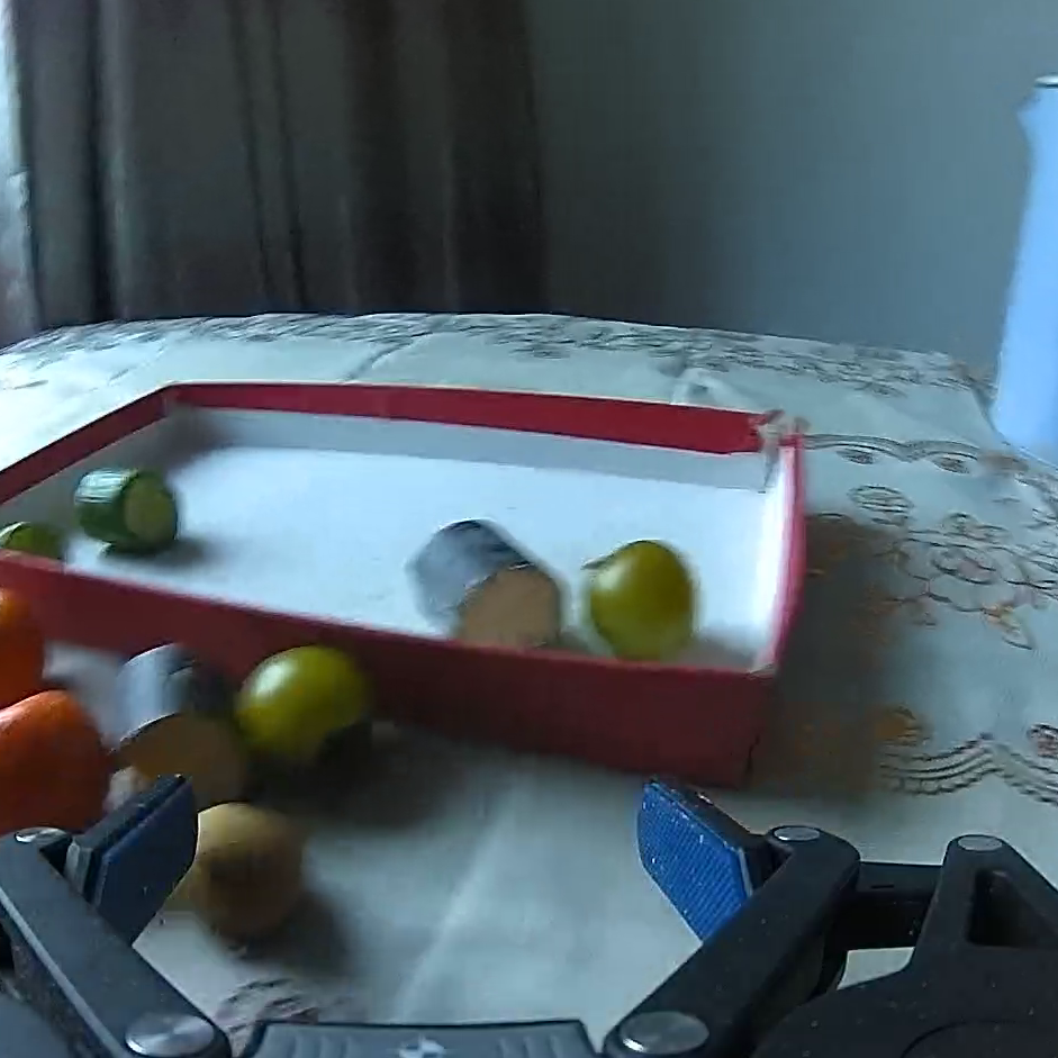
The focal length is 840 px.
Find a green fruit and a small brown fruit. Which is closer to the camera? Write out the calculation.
Green fruit: pixel (306, 702), depth ~ 19.8 cm
Small brown fruit: pixel (247, 868), depth ~ 16.0 cm
Compare the depths: 16.0 < 19.8
Closer: small brown fruit
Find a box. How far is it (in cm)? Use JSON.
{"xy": [540, 699], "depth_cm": 20.2}
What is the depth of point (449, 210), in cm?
125.4
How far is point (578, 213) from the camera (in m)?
1.275
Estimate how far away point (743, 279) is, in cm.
112.8
